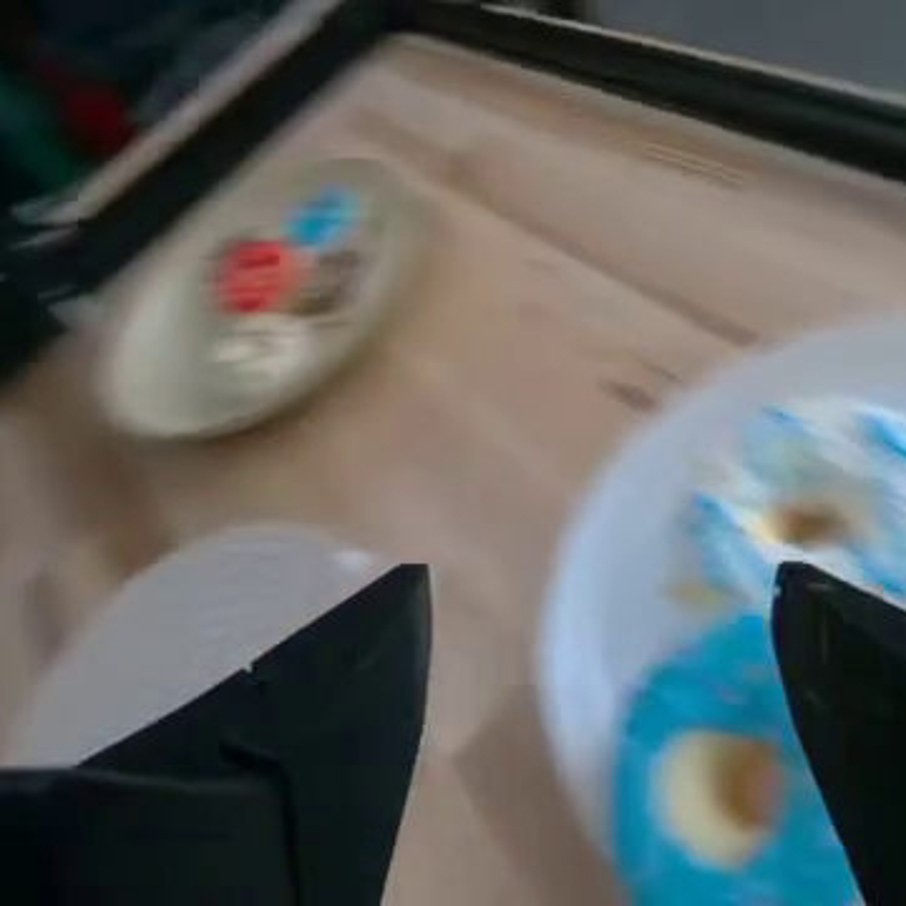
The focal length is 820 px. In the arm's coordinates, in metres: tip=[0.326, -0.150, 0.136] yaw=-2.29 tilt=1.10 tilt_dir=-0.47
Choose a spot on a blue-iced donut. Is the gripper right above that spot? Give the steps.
Blue-iced donut: pixel (713, 693)
Where the gripper would land: (778, 794)
Error right in the picture ≈ -0.010 m
Error up in the picture ≈ 0.024 m
Picture right, in the arm's axes = (cos(yaw), sin(yaw)) = (cos(-2.29), sin(-2.29)) = (-0.659, -0.752)
Picture up, in the arm's axes = (-sin(yaw), cos(yaw)) = (0.752, -0.659)
Move = error right × picture right + error up × picture up = -0.010 × (-0.659, -0.752) + 0.024 × (0.752, -0.659) = (0.025, -0.008) m
Goal = tip + move = (0.326, -0.150) + (0.025, -0.008) = (0.351, -0.158) m
Length of the move = √(0.025² + (-0.008)²) = 0.026 m
Lined up (within 0.02 m)? 0.026 ≥ 0.02, so no
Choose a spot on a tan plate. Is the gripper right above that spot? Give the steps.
Tan plate: pixel (164, 398)
Where the gripper would land: (778, 794)
Error right in the picture ≈ -0.284 m
Error up in the picture ≈ 0.245 m
Picture right, in the arm's axes = (cos(yaw), sin(yaw)) = (cos(-2.29), sin(-2.29)) = (-0.659, -0.752)
Picture up, in the arm's axes = (-sin(yaw), cos(yaw)) = (0.752, -0.659)
Move = error right × picture right + error up × picture up = -0.284 × (-0.659, -0.752) + 0.245 × (0.752, -0.659) = (0.371, 0.052) m
Goal = tip + move = (0.326, -0.150) + (0.371, 0.052) = (0.697, -0.098) m
Length of the move = √(0.371² + 0.052²) = 0.375 m
Lined up (within 0.02 m)? 0.375 ≥ 0.02, so no
